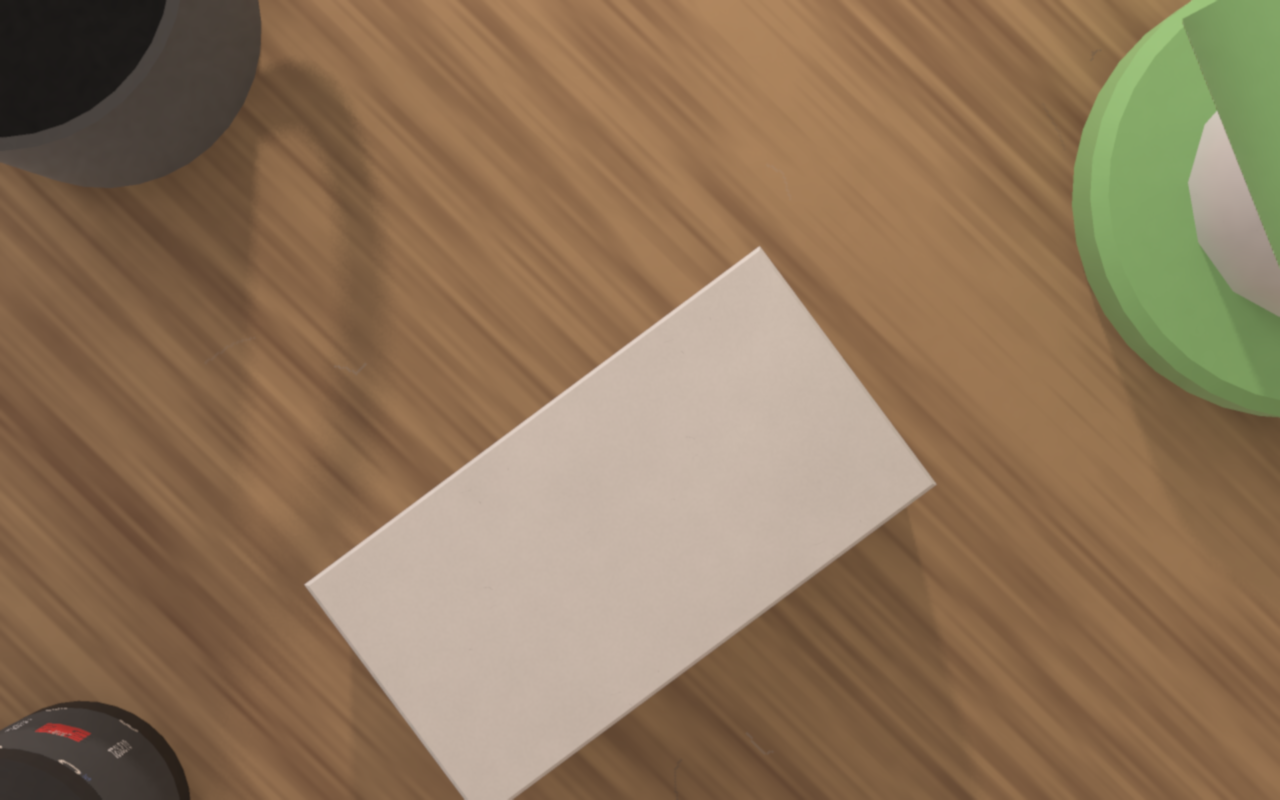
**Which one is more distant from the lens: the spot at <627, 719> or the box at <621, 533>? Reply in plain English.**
It would be the spot at <627, 719>.

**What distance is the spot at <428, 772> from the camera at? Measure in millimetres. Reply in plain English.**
I'd say 673 mm.

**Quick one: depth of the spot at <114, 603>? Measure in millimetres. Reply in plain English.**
It's roughly 672 mm from the lens.

